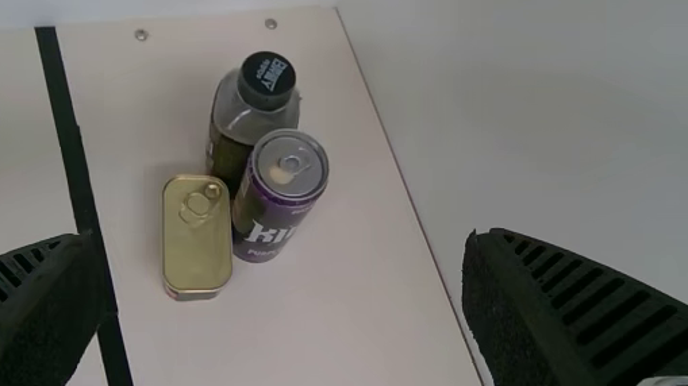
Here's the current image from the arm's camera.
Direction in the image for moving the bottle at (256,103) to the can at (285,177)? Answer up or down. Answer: down
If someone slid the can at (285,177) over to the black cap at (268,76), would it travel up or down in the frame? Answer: up
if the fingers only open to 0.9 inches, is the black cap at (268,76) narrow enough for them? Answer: no
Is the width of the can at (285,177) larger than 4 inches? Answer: no
